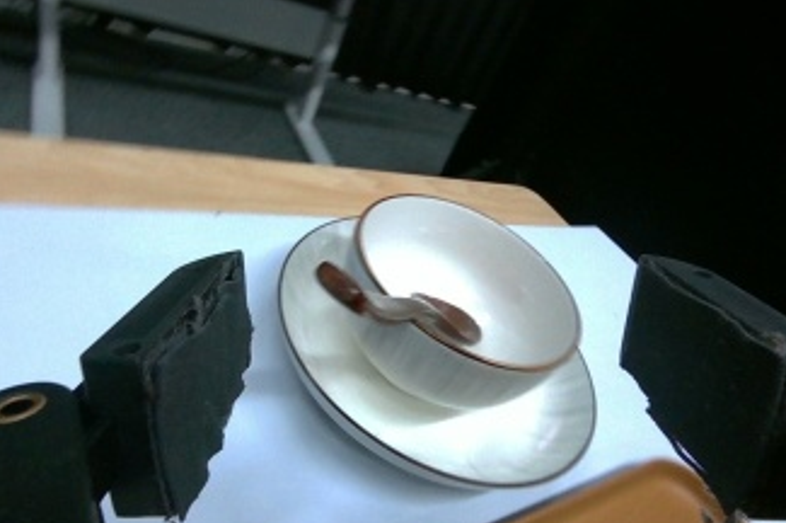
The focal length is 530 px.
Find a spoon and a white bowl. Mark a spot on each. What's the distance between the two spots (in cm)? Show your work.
Spoon: at (419, 308), depth: about 20.7 cm
White bowl: at (434, 250), depth: about 28.5 cm
Gap across the image: about 2.8 cm
Depth gap = 28.5 - 20.7 = 7.8 cm
Straight-line distance = sqrt(gap across the image^2 + depth gap^2) = sqrt(2.8^2 + 7.8^2) = 8.3 cm
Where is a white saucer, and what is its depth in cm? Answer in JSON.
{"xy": [509, 444], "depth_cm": 25.8}
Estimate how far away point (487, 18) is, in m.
2.332
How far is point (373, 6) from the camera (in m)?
2.139
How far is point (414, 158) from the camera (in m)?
2.027
